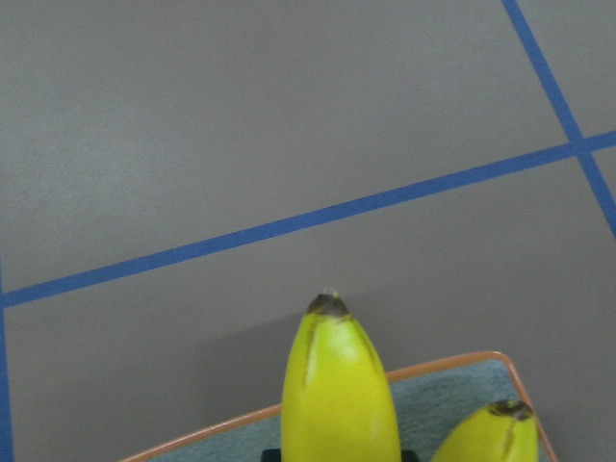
How far does the spot at pixel <409, 312> lie from the point of view of this shot? Measure in inches. Number only.
10.9
Which is closer to the camera if you compare the spot at pixel <263, 222> and the spot at pixel <45, 81>?
spot at pixel <263, 222>
dist the spot at pixel <263, 222> to the spot at pixel <545, 119>? Measure in inches. Number only.
8.0
Which one's further back, the spot at pixel <361, 308> or the spot at pixel <326, 445>?
spot at pixel <361, 308>
Estimate how far the spot at pixel <45, 81> lies from the spot at pixel <361, 308> in the physical scene. Measure in inches. Number only.
11.7
what depth is the spot at pixel <599, 59> at
Measure in inches. Number only.
12.2
How far away does the spot at pixel <545, 119> sit from the point where this was shot? Measure in inches. Number only.
11.9
